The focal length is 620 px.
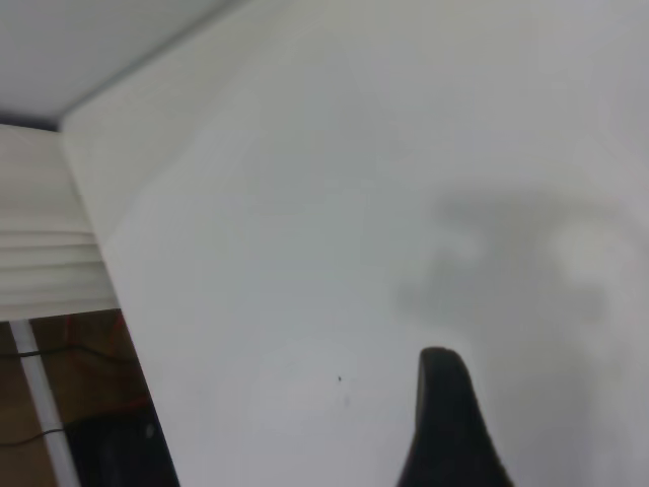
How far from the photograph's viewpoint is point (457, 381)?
0.358 feet

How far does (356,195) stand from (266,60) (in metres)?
0.170

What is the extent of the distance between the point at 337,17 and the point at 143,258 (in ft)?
1.093

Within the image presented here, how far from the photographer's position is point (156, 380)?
69.8cm

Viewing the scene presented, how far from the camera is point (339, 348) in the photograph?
0.617 metres

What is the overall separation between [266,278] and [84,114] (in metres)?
0.336

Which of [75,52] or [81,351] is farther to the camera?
[81,351]

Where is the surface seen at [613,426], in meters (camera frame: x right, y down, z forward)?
(0.237, 0.148, 0.528)

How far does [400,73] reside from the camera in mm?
584

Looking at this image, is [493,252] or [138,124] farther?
[138,124]

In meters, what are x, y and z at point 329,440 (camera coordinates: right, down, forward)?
(-0.002, 0.190, 0.624)

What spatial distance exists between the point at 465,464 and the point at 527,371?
1.635 ft

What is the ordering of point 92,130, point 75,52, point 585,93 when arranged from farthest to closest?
point 92,130 > point 75,52 > point 585,93

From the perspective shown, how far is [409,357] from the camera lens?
59.1 centimetres

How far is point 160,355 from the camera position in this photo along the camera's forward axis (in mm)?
696

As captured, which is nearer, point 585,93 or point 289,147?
point 585,93

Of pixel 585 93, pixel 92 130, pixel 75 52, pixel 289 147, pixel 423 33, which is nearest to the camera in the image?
pixel 585 93

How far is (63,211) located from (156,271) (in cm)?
20.9

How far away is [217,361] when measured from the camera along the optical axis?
26.33 inches

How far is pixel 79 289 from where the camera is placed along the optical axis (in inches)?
34.23

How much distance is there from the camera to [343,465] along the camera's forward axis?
2.030 feet

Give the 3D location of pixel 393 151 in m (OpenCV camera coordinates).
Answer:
(0.059, -0.094, 0.589)

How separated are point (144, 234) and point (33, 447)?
46.51 inches
